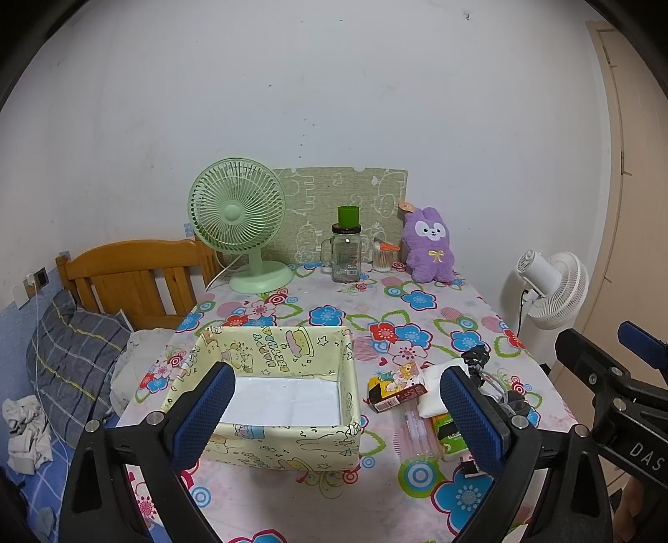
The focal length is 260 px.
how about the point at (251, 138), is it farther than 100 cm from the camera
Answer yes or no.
no

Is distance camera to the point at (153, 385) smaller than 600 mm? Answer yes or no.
yes

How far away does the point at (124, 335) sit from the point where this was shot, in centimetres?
About 69.8 cm from the camera.

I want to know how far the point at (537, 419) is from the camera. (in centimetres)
25.7 cm, roughly.

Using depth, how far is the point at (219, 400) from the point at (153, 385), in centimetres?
I'd say 36.5 cm.

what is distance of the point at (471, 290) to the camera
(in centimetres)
Maybe 61.2 cm.

